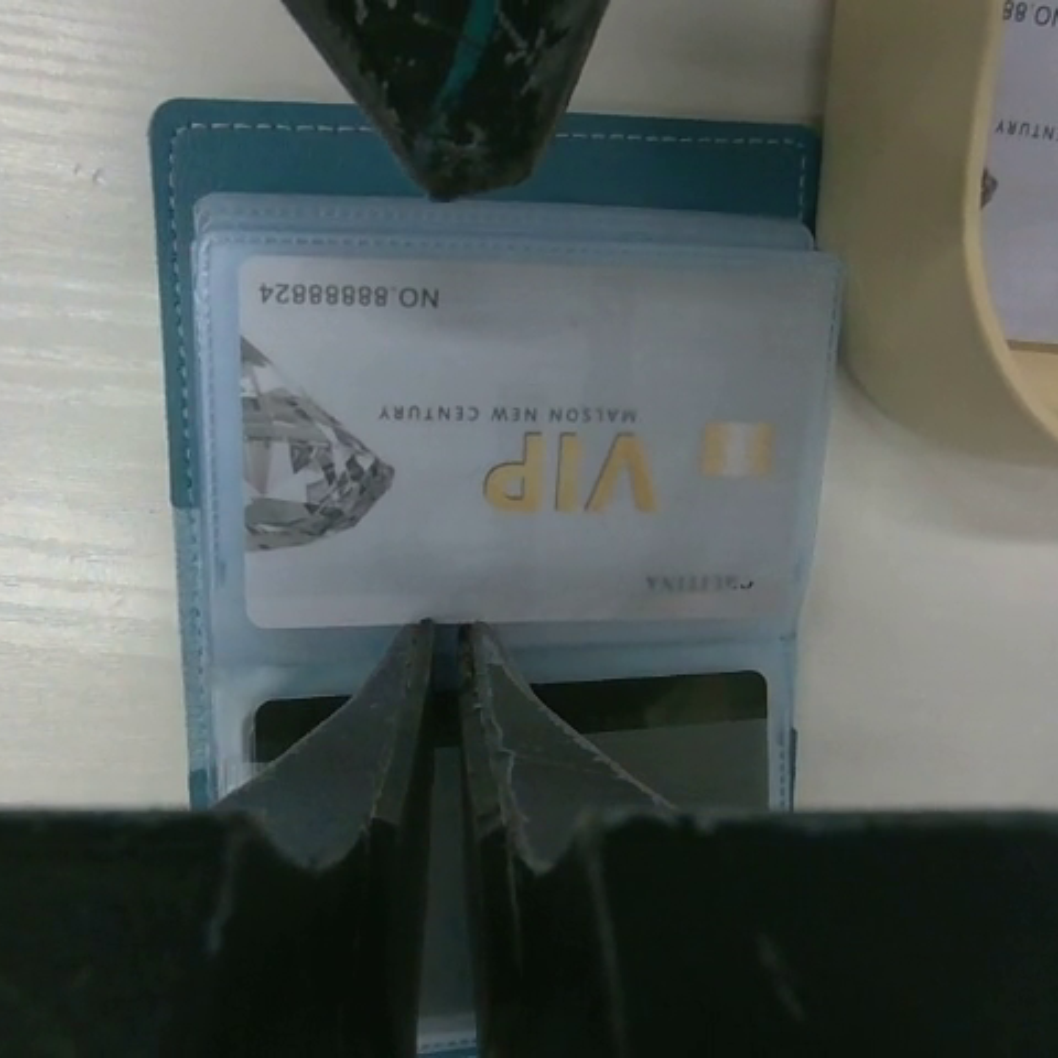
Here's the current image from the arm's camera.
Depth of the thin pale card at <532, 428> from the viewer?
0.142 m
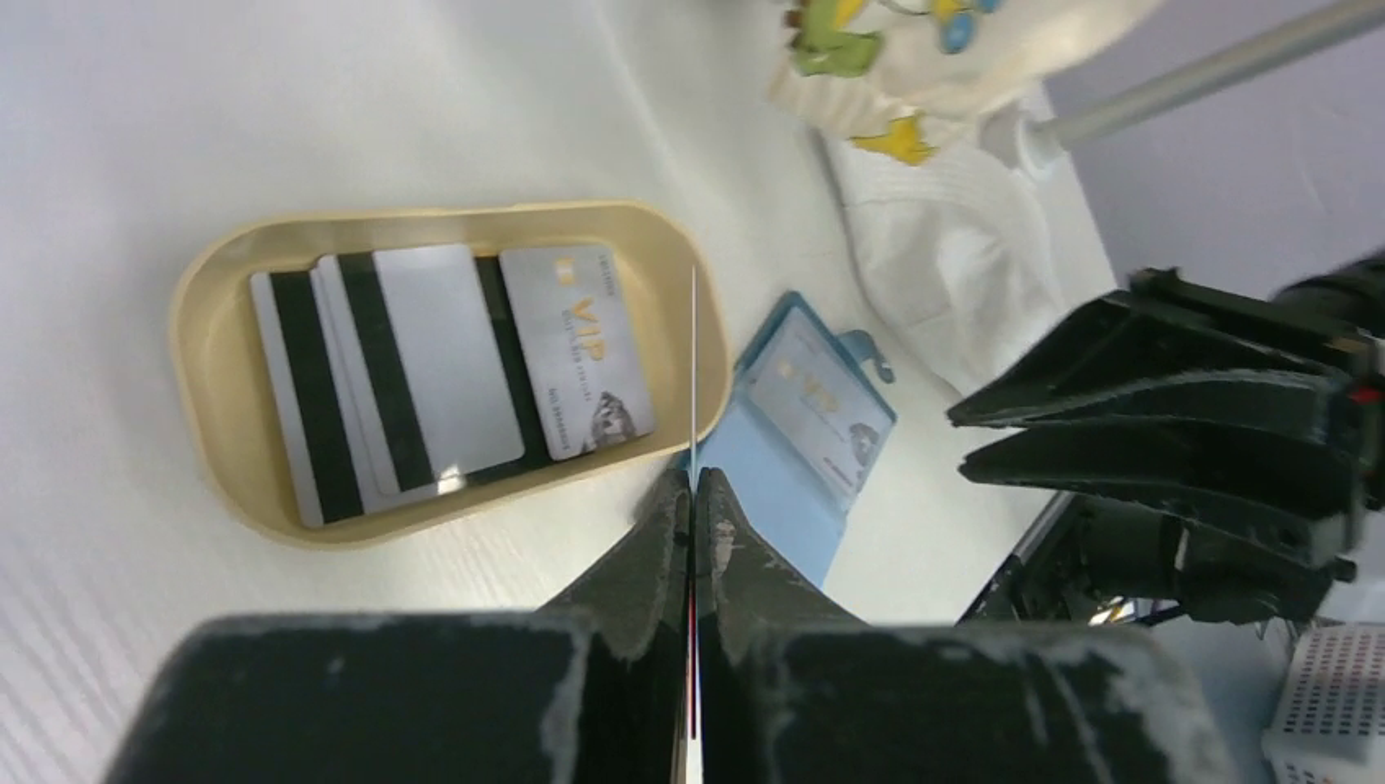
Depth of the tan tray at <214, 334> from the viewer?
0.220 m
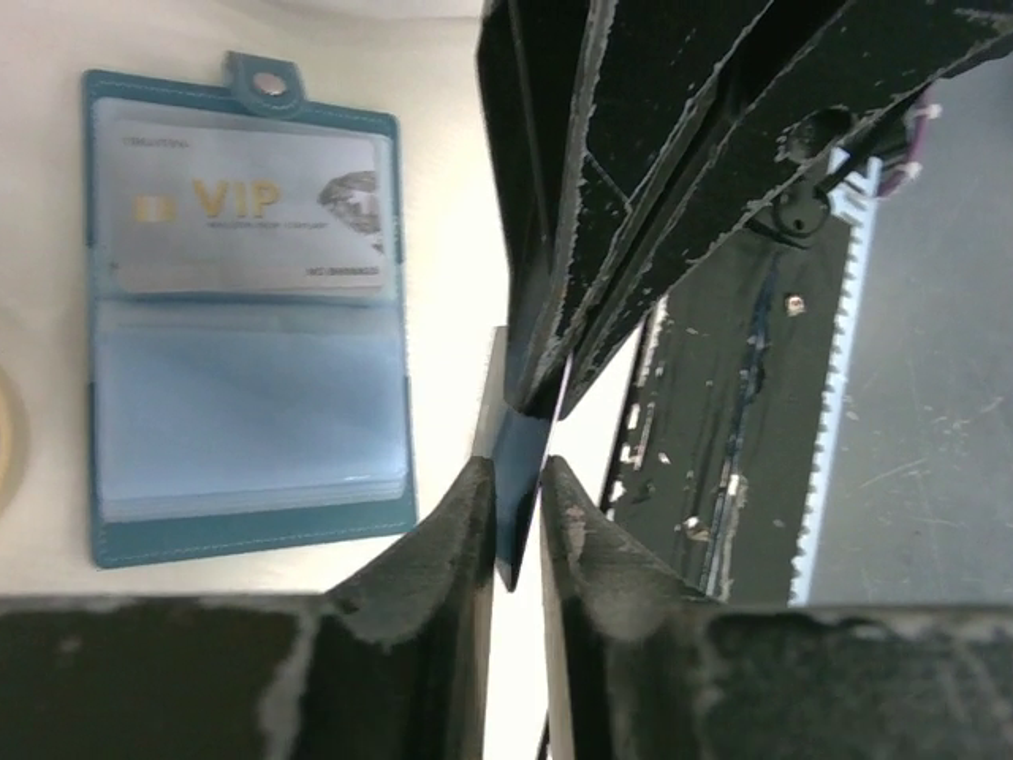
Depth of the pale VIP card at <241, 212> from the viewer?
0.228 m
